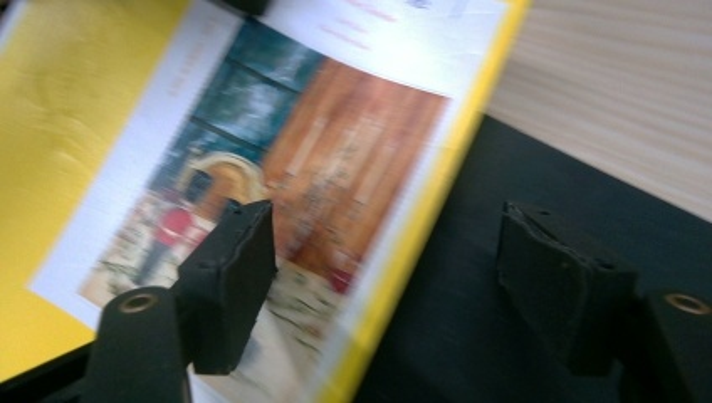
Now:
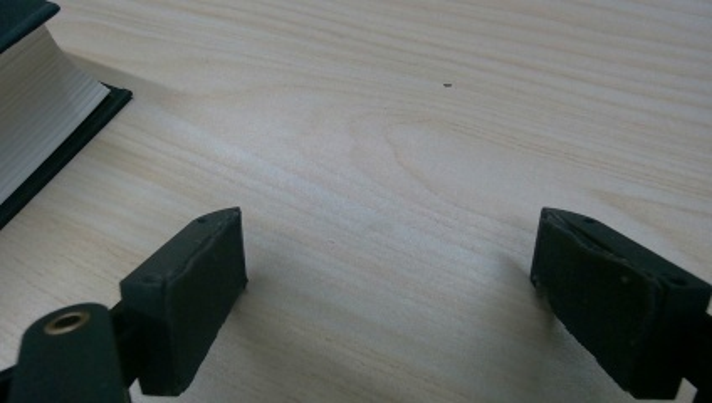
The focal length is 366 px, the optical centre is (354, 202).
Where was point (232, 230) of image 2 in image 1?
on the gripper
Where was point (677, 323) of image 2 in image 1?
on the gripper
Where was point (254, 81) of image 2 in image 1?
out of view
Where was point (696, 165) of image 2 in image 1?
out of view
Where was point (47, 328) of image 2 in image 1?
on the gripper
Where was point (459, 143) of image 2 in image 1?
out of view
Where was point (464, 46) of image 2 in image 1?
out of view
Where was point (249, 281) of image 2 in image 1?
on the gripper
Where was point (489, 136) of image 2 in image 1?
out of view
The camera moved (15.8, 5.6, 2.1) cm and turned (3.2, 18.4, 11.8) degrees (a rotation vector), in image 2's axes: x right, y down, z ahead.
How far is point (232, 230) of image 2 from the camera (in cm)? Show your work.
Same point in image 1: it moves with the camera, so can't triangulate
Estimated depth ≈ 8.2 cm
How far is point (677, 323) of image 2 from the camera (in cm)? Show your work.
Same point in image 1: it moves with the camera, so can't triangulate
Estimated depth ≈ 5.8 cm
